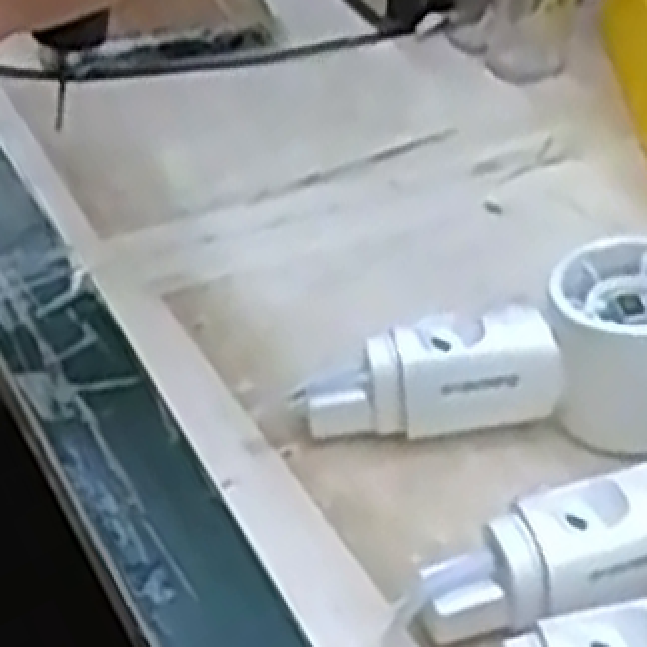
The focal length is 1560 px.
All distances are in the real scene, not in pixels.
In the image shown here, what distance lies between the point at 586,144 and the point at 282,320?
0.192 m

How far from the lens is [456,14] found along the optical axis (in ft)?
2.659

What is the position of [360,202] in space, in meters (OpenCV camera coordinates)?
(0.016, -0.054, 0.690)

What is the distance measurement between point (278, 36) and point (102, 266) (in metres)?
0.216

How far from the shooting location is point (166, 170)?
2.253 feet

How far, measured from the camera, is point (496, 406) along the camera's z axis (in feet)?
1.810

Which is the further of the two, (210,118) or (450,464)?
(210,118)

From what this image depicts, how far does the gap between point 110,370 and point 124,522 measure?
0.292ft

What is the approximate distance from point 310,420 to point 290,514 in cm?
3.6

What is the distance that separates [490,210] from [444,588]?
256 mm

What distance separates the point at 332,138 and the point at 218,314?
126mm

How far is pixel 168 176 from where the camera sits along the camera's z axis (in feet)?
2.243

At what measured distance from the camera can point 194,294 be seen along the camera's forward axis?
0.631 m

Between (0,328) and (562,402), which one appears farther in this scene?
(0,328)

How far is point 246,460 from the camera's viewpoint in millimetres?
555

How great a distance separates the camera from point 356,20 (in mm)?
819

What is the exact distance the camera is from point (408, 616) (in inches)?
18.98

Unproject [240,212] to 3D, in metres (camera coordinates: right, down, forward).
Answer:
(-0.036, -0.048, 0.676)

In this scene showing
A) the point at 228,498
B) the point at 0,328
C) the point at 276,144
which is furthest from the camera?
the point at 276,144

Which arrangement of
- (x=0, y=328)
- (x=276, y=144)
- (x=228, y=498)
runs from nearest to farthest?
(x=228, y=498), (x=0, y=328), (x=276, y=144)

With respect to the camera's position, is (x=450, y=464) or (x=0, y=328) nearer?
(x=450, y=464)

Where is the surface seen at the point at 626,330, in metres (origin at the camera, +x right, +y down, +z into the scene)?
(0.105, 0.002, 0.540)

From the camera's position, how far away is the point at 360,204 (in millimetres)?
688
